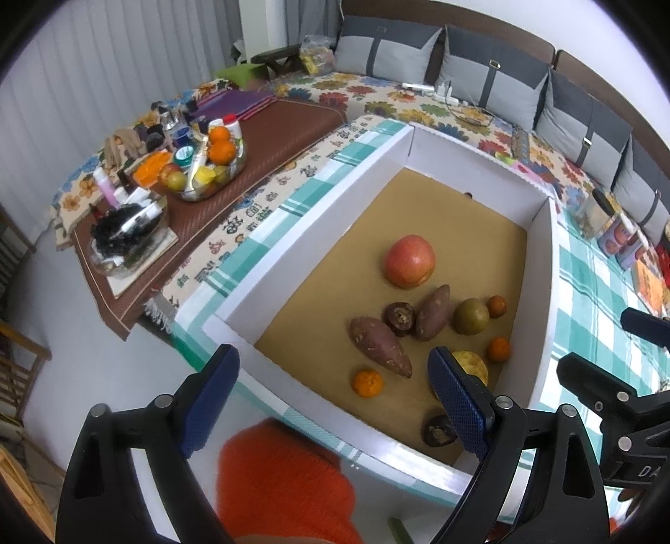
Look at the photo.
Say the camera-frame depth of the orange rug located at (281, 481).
0.187 meters or so.

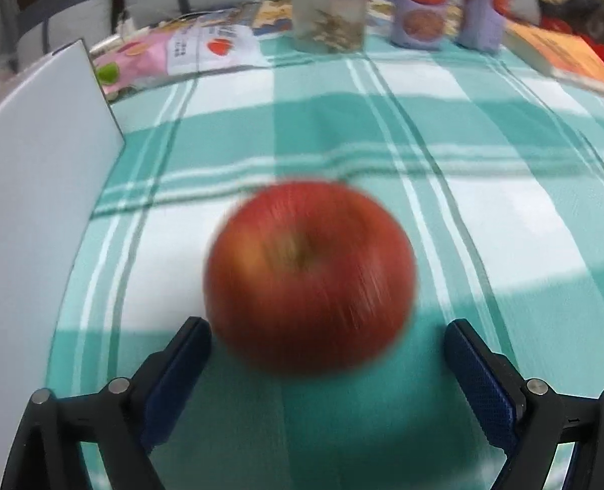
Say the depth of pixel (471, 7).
0.248 meters or so.

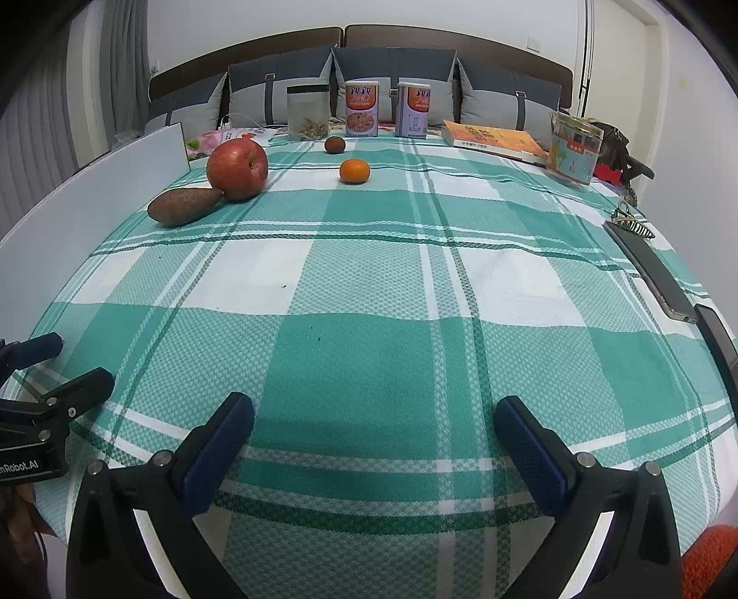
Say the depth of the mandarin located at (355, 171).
0.263 meters or so.

